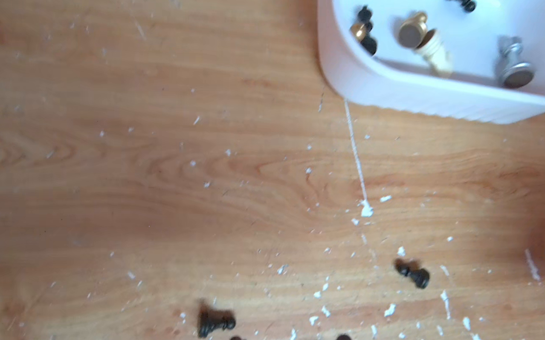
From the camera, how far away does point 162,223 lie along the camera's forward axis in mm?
204

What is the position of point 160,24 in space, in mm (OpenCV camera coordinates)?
(-87, -107, 239)

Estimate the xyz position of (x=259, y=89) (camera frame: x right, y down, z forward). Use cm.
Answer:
(-1.0, -6.2, 24.1)

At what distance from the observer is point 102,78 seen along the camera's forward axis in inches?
8.68

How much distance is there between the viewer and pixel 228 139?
0.23 meters

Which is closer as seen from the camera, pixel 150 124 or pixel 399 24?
pixel 150 124

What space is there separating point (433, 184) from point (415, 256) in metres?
0.06

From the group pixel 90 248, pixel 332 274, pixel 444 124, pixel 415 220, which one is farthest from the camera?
pixel 444 124

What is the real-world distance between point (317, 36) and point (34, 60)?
211 millimetres

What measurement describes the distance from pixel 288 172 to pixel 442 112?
149 millimetres

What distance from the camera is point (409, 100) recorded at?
22.6 cm

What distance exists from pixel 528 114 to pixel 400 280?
6.99 inches

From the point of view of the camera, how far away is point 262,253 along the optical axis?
0.690ft

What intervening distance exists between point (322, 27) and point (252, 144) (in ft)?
0.35

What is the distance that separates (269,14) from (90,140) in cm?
17.2

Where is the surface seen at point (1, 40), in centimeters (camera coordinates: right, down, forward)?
(-18.6, -8.2, 21.5)

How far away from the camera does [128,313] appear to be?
0.19 m

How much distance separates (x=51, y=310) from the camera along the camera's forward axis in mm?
181

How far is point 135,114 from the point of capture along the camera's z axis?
0.22 metres

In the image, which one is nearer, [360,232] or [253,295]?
[253,295]

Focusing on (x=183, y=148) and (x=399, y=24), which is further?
(x=399, y=24)

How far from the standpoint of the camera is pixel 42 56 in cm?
21.7

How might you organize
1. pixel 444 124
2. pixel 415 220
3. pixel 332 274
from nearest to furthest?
1. pixel 332 274
2. pixel 415 220
3. pixel 444 124
